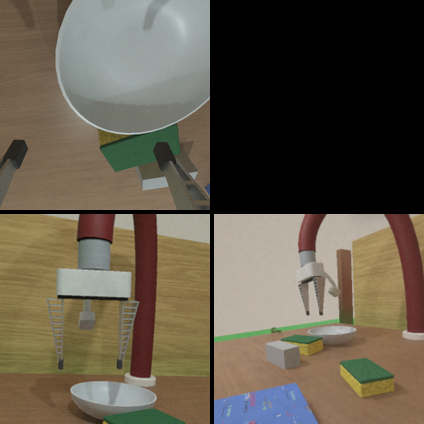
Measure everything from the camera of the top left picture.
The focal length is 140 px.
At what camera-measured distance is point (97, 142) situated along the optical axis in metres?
0.244

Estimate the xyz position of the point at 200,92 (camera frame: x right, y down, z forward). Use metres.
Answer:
(0.106, -0.014, 0.164)

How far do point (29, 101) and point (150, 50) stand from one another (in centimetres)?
16.4

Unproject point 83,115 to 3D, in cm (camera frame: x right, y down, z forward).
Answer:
(-2.4, 1.2, 15.3)

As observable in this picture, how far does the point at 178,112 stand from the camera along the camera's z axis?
175 millimetres

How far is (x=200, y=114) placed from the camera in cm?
23.2

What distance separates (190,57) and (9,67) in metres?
0.204

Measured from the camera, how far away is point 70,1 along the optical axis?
12.7 cm

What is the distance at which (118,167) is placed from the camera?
0.743 feet

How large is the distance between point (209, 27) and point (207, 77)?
49 mm

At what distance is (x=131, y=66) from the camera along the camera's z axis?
0.167 meters

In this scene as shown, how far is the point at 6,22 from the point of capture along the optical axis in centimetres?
12.9

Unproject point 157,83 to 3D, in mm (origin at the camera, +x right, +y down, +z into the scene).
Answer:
(67, -27, 183)

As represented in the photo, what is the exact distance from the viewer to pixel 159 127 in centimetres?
17.6

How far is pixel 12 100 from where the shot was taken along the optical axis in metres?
0.177

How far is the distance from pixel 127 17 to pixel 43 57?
9.7cm

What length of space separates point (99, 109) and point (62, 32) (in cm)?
9.7

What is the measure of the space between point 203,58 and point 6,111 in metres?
0.252
